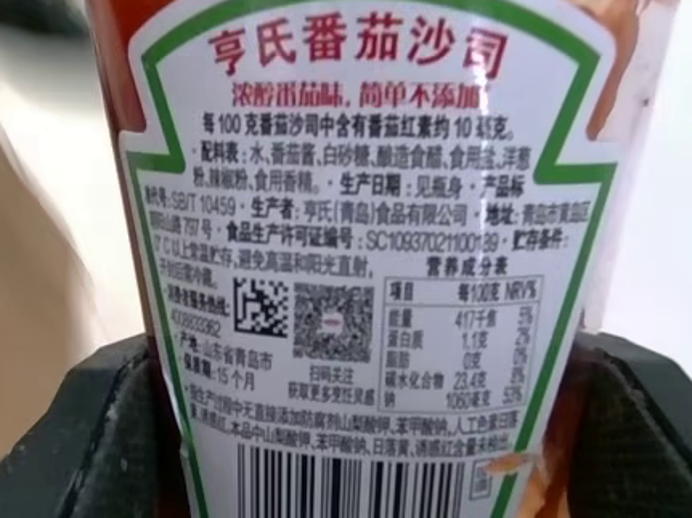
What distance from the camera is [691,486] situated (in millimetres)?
64

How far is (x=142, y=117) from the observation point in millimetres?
65

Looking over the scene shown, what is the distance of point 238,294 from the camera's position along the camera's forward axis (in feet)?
0.214

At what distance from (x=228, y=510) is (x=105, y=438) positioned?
18 mm

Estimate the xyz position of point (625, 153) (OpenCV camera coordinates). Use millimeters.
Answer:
(29, -11, 69)

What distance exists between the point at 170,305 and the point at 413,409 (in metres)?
0.029

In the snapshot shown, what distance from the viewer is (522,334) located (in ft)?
0.219

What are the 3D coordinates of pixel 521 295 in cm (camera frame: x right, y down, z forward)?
(1.8, 0.4, 6.6)

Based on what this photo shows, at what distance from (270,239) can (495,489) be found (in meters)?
0.038

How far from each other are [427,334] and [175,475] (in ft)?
0.128

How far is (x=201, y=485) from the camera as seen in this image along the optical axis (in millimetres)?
75

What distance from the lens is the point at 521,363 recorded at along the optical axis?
0.068m

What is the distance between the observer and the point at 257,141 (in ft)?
0.200

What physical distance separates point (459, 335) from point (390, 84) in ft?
0.083

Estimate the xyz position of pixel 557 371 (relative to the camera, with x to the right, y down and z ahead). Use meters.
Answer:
(0.023, 0.012, 0.071)

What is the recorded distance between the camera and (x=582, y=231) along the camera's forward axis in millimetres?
67

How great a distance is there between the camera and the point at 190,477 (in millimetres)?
76

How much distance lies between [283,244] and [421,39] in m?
0.023
